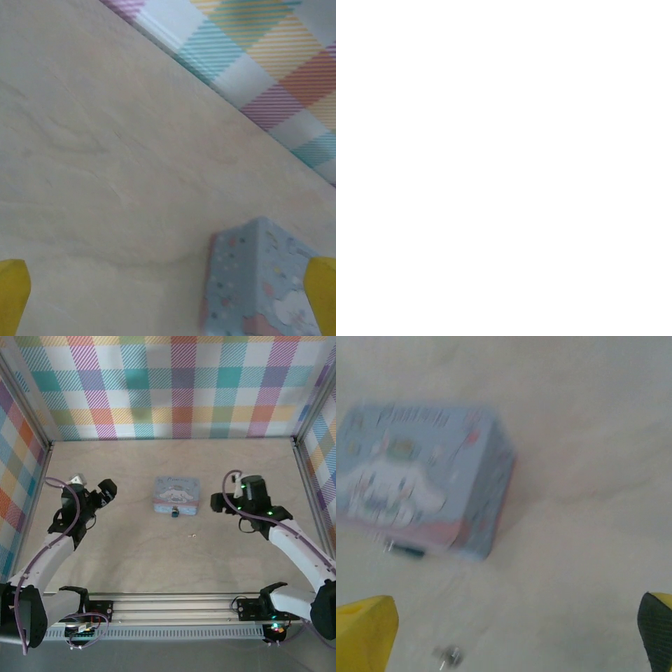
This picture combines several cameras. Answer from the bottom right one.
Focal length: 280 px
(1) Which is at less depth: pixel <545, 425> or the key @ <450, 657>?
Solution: The key @ <450, 657>.
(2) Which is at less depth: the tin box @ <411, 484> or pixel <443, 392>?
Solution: The tin box @ <411, 484>.
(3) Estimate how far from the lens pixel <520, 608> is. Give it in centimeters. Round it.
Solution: 25 centimeters.
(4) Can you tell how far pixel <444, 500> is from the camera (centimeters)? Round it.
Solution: 22 centimeters.
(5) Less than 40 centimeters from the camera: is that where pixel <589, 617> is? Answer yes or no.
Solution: Yes.
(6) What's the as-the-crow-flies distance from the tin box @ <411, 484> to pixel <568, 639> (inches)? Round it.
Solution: 7 inches.
